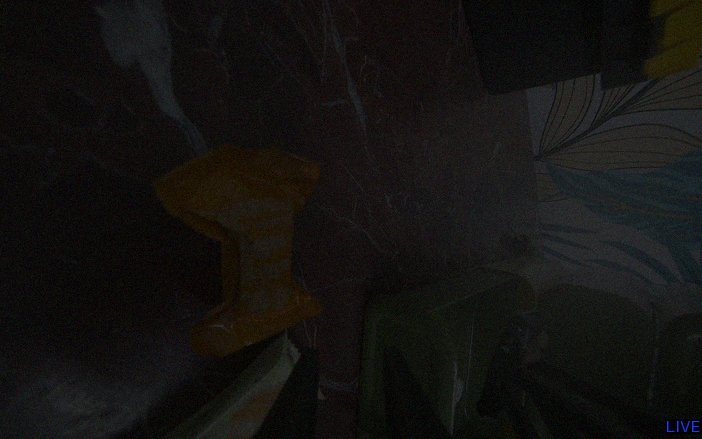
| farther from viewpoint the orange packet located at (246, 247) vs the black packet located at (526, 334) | The black packet. |
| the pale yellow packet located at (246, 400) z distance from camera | 11.5 centimeters. |
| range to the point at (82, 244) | 8.9 centimeters. |
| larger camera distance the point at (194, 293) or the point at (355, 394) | The point at (355, 394). |
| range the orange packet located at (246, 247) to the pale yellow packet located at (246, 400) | 7.0 centimeters. |
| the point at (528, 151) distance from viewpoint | 44.7 centimeters. |
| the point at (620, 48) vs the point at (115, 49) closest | The point at (115, 49). |
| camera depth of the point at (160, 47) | 9.9 centimeters. |
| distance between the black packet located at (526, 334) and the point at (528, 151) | 39.1 centimeters. |
